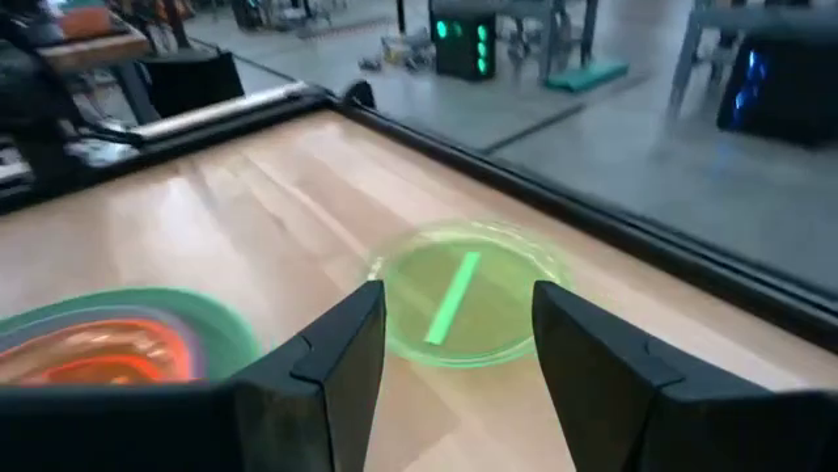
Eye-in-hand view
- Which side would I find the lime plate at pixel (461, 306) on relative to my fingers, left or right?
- Right
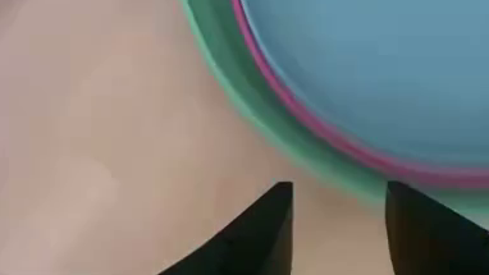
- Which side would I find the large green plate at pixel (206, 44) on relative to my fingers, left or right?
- Left
